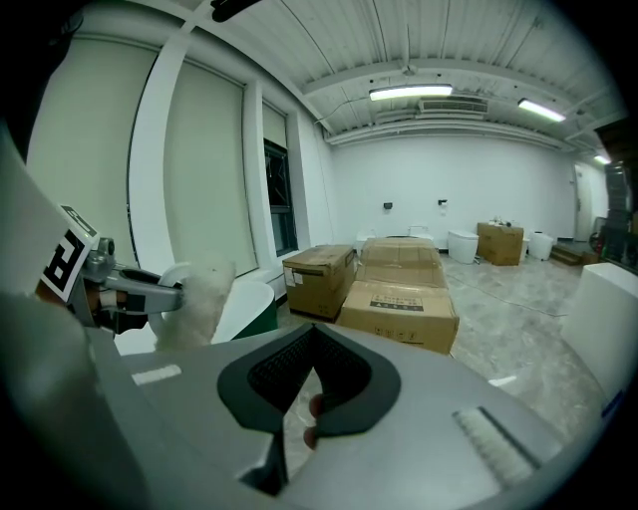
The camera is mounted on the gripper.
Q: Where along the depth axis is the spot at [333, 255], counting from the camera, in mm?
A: Approximately 1308 millimeters.
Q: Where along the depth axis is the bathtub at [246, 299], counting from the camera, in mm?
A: Approximately 830 millimeters.
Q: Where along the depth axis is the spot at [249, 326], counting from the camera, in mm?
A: Approximately 503 millimeters.
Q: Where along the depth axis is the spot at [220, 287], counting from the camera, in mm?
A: Approximately 177 millimeters.
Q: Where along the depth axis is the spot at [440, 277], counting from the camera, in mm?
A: Approximately 733 millimeters.
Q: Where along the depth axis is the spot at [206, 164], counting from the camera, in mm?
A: Approximately 910 millimeters.
